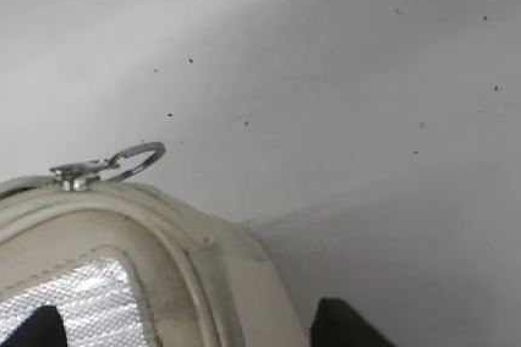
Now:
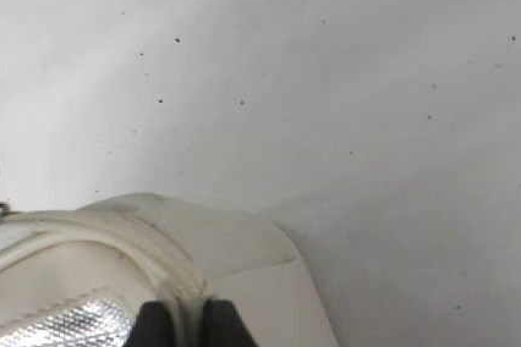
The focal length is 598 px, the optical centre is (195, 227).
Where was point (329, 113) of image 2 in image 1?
[327, 139]
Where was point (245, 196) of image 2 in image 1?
[242, 210]
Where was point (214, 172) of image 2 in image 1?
[214, 186]
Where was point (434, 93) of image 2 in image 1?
[424, 128]
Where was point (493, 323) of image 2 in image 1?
[465, 344]
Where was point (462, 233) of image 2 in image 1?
[442, 259]
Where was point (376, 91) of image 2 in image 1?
[371, 122]
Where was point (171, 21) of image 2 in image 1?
[185, 42]
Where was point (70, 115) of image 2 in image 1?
[80, 121]
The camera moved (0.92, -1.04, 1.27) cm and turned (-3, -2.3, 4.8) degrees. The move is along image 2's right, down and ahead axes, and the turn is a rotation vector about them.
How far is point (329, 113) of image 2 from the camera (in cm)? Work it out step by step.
Same point in image 1: (327, 139)
Lens distortion: small
With the camera's turn undone = (327, 139) rotated by (3, 2.3, -4.8) degrees = (344, 94)
Parallax in y = 94 − 113 = -19 px
Pixels from centre = 94 − 227 = -133 px
Depth = (focal length × move down − pixels from centre × move ahead) / parallax = (598 × (-1.04) − (-133) × 1.27) / (-19) = (-621.92 − (-168.91)) / (-19) = -453.01 / (-19) = 23.8 cm
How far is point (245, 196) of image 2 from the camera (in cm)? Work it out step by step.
Same point in image 1: (242, 210)
Lens distortion: small
With the camera's turn undone = (242, 210) rotated by (3, 2.3, -4.8) degrees = (263, 174)
Parallax in y = 174 − 196 = -22 px
Pixels from centre = 174 − 227 = -53 px
Depth = (focal length × move down − pixels from centre × move ahead) / parallax = (598 × (-1.04) − (-53) × 1.27) / (-22) = (-621.92 − (-67.31)) / (-22) = -554.61 / (-22) = 25.2 cm
